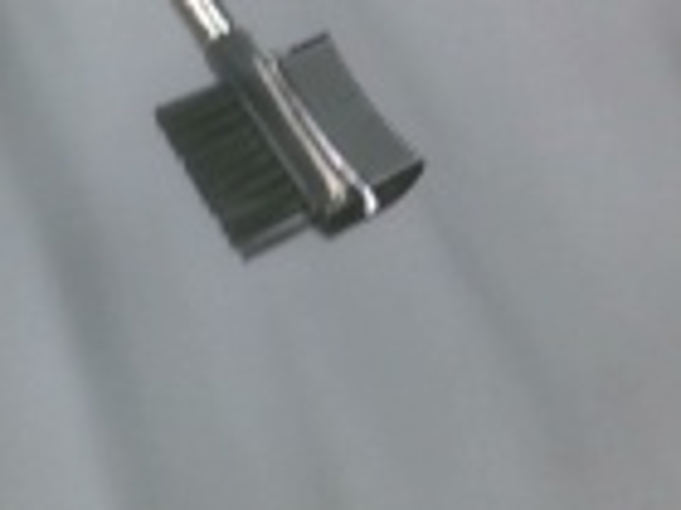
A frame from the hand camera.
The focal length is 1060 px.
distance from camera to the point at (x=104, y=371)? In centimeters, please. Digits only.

20.2

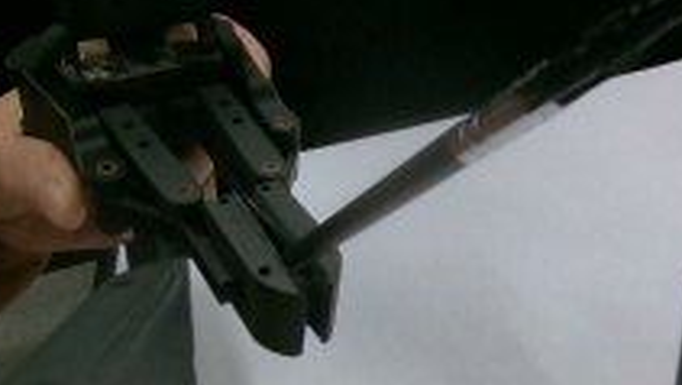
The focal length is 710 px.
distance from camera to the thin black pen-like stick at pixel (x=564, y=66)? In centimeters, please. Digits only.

8.2

